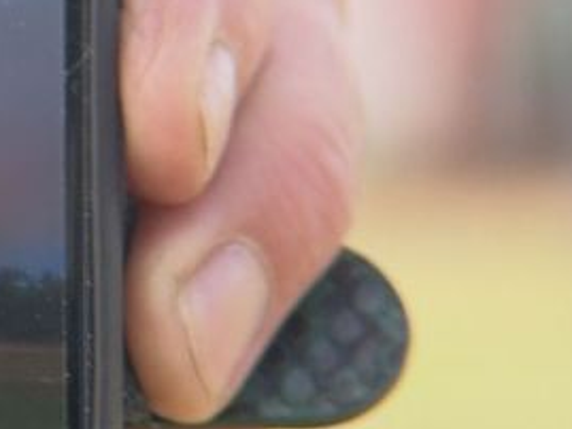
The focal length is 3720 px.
Ranking the surface at 37,122 and the surface at 258,153 by distance from the camera, which comes out farther?
1. the surface at 37,122
2. the surface at 258,153
Answer: 2
How far would I have to move to get from the textured phone grip at pixel 315,357 to the surface at 258,153 in a straight line? Measure in millimetres.
Answer: 25 mm
Quick one: depth of the textured phone grip?
1. 543 mm
2. 327 mm
Answer: 2
Quick one: depth of the surface at 234,359?
1. 218 mm
2. 323 mm
Answer: 2
is the surface at 298,166 closer than 100 mm to the camera
1. Yes
2. No
Answer: 2
What is the true 3D distance from the surface at 37,122 to the surface at 298,166?
1. 186 mm
2. 104 mm
3. 33 mm
4. 58 mm
Answer: 4
